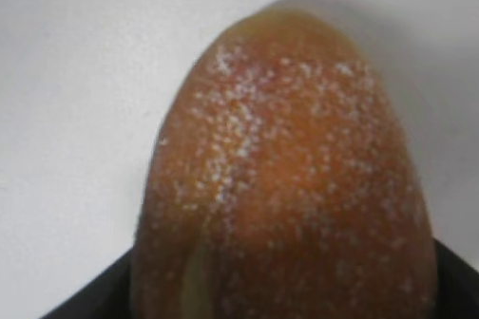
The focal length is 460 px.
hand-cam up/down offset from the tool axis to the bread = 3.6 cm up.
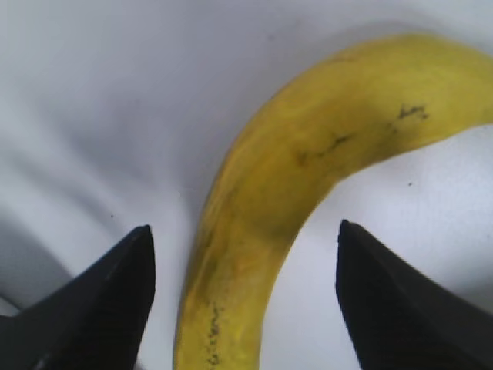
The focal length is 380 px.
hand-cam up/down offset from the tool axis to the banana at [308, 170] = 2.8 cm up.
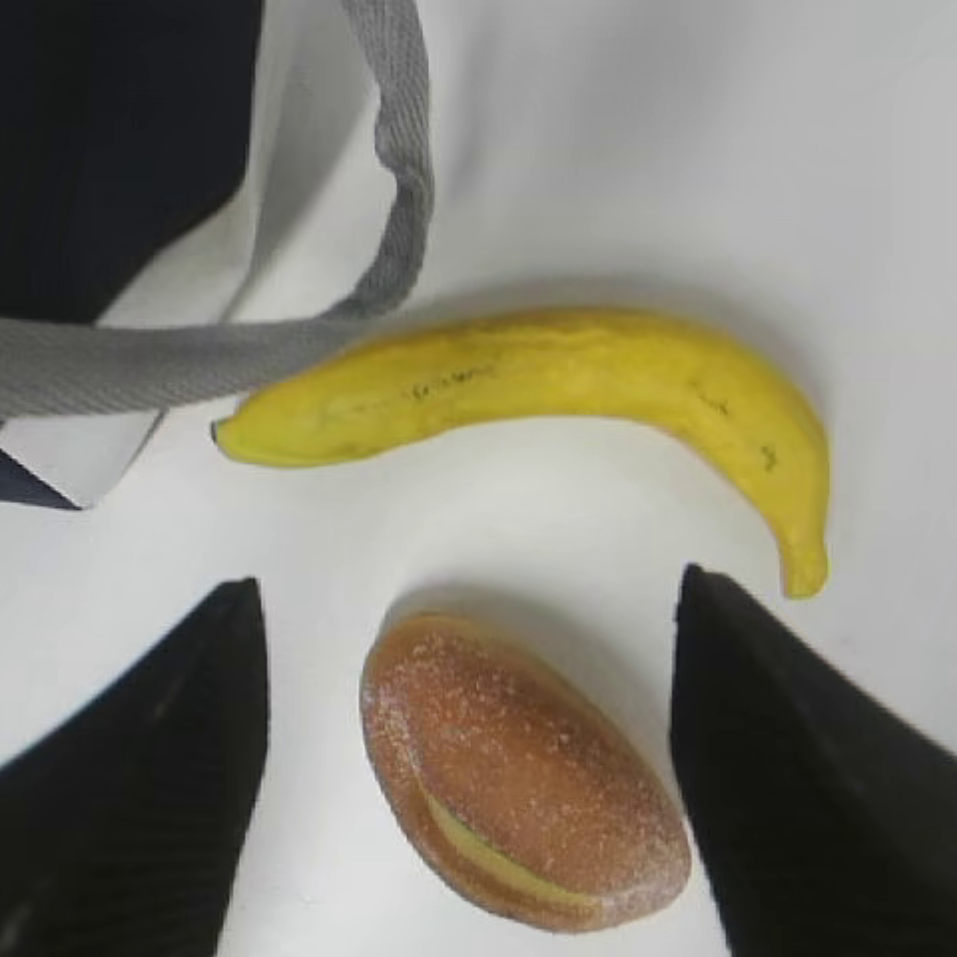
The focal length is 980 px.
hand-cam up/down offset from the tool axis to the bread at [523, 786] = 11.9 cm down.
